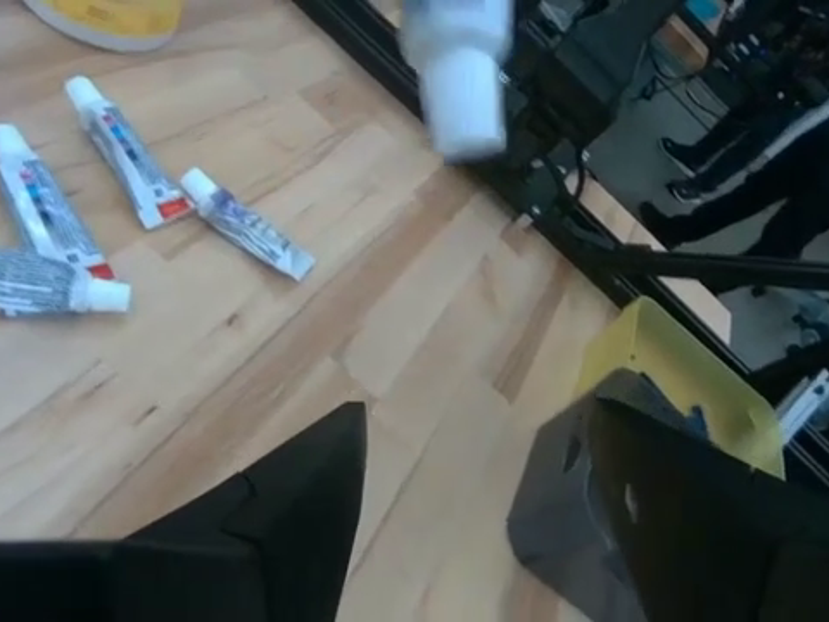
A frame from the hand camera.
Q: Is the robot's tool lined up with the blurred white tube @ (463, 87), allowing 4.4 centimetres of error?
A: No
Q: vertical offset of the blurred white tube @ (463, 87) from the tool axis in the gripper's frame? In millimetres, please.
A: Up 61 millimetres
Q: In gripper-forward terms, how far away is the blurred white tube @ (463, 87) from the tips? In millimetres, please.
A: 31 millimetres
